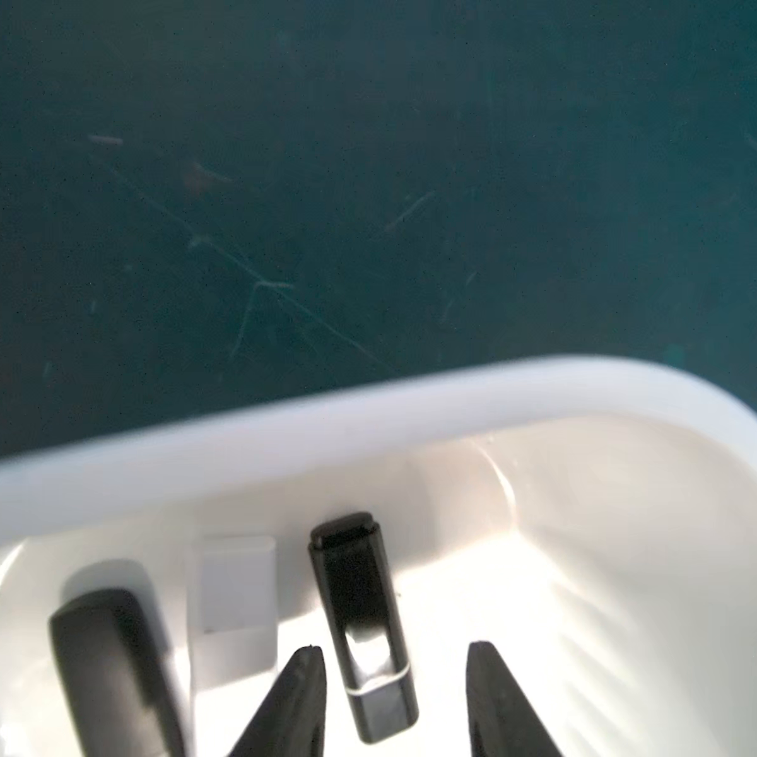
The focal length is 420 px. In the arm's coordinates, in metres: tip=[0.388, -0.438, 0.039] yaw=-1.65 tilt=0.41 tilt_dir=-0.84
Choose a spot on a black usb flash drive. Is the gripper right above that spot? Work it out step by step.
Black usb flash drive: at (360, 610)
Where the gripper would land: (388, 603)
Gap right in the image ≈ -0.007 m
Gap up in the image ≈ -0.001 m
Image right, in the arm's axes = (cos(yaw), sin(yaw)) = (cos(-1.65), sin(-1.65)) = (-0.079, -0.997)
Image up, in the arm's axes = (-sin(yaw), cos(yaw)) = (0.997, -0.079)
Move = gap right * image right + gap up * image up = -0.007 * (-0.079, -0.997) + (-0.001) * (0.997, -0.079) = (0.000, 0.007) m
Goal = tip + move = (0.388, -0.438) + (0.000, 0.007) = (0.388, -0.431) m
Distance to move = sqrt(0.000^2 + 0.007^2) = 0.007 m
Lined up (within 0.02 m)? 0.007 < 0.02, so yes
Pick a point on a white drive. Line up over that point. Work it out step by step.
White drive: at (236, 590)
Where the gripper would land: (388, 603)
Gap right in the image ≈ -0.035 m
Gap up in the image ≈ 0.009 m
Image right, in the arm's axes = (cos(yaw), sin(yaw)) = (cos(-1.65), sin(-1.65)) = (-0.079, -0.997)
Image up, in the arm's axes = (-sin(yaw), cos(yaw)) = (0.997, -0.079)
Move = gap right * image right + gap up * image up = -0.035 * (-0.079, -0.997) + 0.009 * (0.997, -0.079) = (0.012, 0.034) m
Goal = tip + move = (0.388, -0.438) + (0.012, 0.034) = (0.400, -0.404) m
Distance to move = sqrt(0.012^2 + 0.034^2) = 0.036 m
Lined up before the move (within 0.02 m)? 0.036 >= 0.02, so no
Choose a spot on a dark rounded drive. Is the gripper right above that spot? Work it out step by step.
Dark rounded drive: at (101, 648)
Where the gripper would land: (388, 603)
Gap right in the image ≈ -0.061 m
Gap up in the image ≈ 0.002 m
Image right, in the arm's axes = (cos(yaw), sin(yaw)) = (cos(-1.65), sin(-1.65)) = (-0.079, -0.997)
Image up, in the arm's axes = (-sin(yaw), cos(yaw)) = (0.997, -0.079)
Move = gap right * image right + gap up * image up = -0.061 * (-0.079, -0.997) + 0.002 * (0.997, -0.079) = (0.007, 0.061) m
Goal = tip + move = (0.388, -0.438) + (0.007, 0.061) = (0.395, -0.377) m
Distance to move = sqrt(0.007^2 + 0.061^2) = 0.061 m
Lined up (within 0.02 m)? 0.061 >= 0.02, so no
